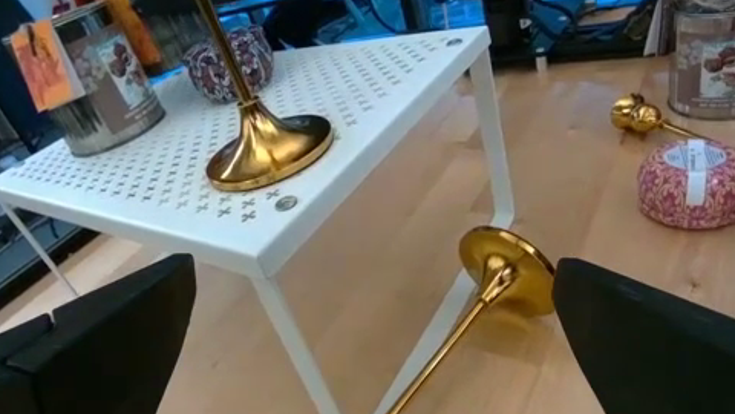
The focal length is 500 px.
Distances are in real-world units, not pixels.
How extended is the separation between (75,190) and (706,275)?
1.268 feet

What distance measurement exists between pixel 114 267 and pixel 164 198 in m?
0.32

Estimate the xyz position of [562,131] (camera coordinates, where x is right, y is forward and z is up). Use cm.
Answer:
(19.0, 49.9, 7.5)

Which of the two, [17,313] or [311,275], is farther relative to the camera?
[17,313]

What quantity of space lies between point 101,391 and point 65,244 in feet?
1.89

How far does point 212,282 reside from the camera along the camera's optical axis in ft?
1.45

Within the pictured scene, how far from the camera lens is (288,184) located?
0.22 metres

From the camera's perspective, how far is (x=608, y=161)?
439mm

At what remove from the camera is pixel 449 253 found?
39.4 cm

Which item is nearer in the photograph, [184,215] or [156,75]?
[184,215]

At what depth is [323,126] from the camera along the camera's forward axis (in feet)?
0.81

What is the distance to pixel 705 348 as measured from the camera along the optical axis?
7.3cm

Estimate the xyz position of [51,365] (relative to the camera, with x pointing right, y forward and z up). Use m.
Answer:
(-0.040, 0.059, -0.020)

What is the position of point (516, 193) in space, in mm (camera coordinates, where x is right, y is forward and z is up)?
(126, 434, 11)

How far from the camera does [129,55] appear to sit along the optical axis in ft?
1.08

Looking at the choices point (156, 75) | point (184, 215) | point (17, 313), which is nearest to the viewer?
point (184, 215)

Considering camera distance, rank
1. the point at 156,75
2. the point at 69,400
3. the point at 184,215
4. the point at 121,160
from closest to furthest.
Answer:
the point at 69,400, the point at 184,215, the point at 121,160, the point at 156,75

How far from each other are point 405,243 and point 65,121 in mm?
270

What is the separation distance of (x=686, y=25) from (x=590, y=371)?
1.419ft

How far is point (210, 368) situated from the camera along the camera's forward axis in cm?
35.8

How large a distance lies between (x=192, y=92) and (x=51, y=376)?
0.37 meters

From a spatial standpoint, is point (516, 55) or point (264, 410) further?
point (516, 55)

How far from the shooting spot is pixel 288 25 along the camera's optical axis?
293.5 centimetres
